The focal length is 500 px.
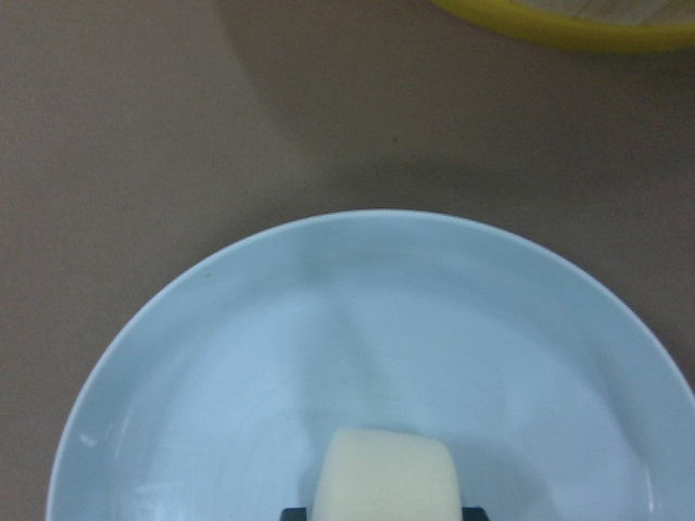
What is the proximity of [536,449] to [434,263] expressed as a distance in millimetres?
64

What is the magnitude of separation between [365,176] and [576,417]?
94mm

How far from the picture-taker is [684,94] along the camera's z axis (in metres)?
0.150

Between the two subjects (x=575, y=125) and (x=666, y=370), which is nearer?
(x=666, y=370)

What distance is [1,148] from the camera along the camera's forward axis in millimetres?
157

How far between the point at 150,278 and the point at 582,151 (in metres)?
0.138

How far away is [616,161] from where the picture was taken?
152 millimetres

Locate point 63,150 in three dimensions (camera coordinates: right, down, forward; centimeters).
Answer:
(-8.8, -3.5, 15.7)

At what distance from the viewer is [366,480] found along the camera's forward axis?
0.407 feet

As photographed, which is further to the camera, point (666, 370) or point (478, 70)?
point (478, 70)

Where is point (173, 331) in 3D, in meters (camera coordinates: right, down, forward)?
(-0.050, 0.020, 0.144)

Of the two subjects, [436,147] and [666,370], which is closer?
[666,370]

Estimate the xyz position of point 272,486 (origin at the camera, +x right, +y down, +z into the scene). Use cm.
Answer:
(-2.3, 6.9, 15.4)

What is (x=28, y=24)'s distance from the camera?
0.511 ft

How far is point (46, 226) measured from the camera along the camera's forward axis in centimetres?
15.8

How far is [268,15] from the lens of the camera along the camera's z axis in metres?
0.154

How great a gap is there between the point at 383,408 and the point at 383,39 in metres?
0.112

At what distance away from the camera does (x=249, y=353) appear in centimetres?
15.2

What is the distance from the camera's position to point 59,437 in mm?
160

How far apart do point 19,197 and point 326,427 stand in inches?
4.71

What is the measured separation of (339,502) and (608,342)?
8.3 centimetres
